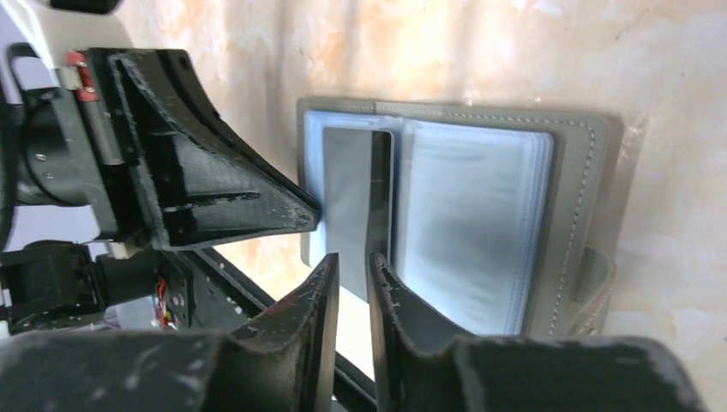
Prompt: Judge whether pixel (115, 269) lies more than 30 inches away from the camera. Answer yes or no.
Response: no

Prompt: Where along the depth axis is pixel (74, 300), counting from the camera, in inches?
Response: 14.6

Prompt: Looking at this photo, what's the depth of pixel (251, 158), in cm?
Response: 20.2

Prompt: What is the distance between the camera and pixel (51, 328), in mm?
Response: 360

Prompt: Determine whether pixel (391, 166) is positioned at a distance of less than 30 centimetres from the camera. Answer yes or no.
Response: yes

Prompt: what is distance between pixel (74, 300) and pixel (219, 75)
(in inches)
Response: 10.9

